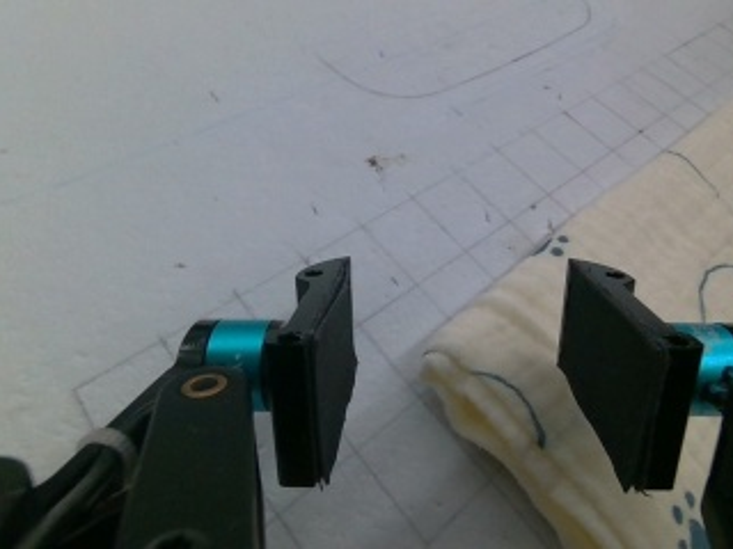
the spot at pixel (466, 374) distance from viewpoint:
10.8 cm
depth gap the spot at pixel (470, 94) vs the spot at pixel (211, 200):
4.0 cm
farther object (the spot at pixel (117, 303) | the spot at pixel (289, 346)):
the spot at pixel (117, 303)
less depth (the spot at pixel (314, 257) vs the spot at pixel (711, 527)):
the spot at pixel (711, 527)
